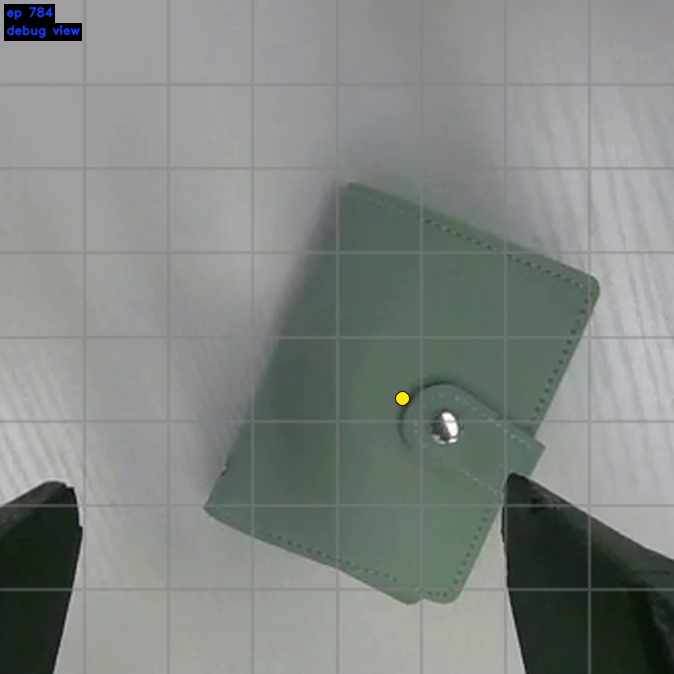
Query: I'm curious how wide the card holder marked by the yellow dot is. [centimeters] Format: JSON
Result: {"result_cm": 8.1}
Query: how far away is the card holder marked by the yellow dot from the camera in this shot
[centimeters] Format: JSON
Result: {"result_cm": 22.2}
